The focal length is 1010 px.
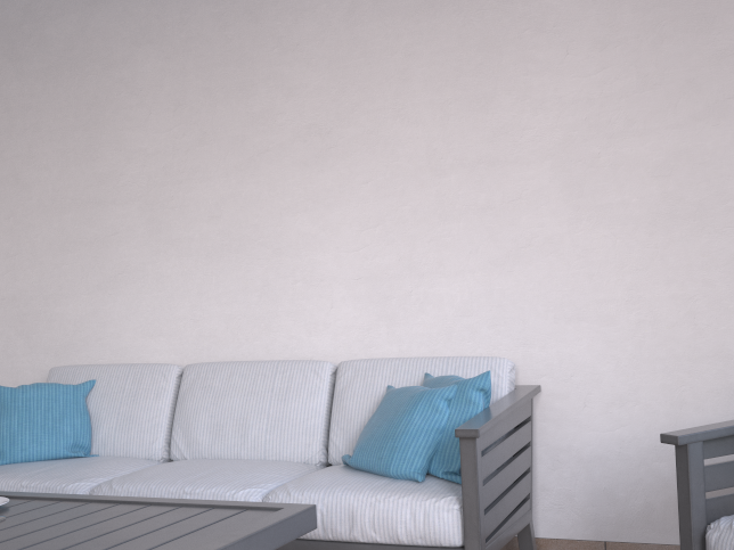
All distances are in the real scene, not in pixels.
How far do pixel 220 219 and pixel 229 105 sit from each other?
0.47 metres

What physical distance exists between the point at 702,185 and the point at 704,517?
1.29 metres

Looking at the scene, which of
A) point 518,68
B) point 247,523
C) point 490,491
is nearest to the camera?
point 247,523

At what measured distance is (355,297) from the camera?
3921 mm

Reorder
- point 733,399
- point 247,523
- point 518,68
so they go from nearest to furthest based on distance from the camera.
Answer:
point 247,523 → point 733,399 → point 518,68

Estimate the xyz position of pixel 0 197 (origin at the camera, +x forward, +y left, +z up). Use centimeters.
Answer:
(459, 168, 36)

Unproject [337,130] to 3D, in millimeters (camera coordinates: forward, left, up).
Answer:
(3956, 114, 566)

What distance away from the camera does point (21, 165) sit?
4550mm

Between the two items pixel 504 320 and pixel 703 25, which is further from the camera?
pixel 504 320

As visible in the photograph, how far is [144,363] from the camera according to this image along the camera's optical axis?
4.08 meters

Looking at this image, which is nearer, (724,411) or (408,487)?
(408,487)

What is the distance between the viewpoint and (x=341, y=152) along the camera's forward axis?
3950mm

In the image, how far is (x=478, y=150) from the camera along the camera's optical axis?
3741 millimetres

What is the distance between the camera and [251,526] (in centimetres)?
225

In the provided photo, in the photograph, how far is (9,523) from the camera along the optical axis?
2.42 metres

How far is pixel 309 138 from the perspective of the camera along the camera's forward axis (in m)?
4.00

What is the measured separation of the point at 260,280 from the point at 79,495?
151 centimetres

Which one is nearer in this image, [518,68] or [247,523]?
[247,523]

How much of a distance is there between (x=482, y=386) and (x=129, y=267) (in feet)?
6.02

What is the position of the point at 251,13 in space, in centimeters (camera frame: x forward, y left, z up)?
(411, 47, 107)

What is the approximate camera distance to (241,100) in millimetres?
4122

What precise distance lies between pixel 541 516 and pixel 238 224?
164 cm

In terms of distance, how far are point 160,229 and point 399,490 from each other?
5.85ft
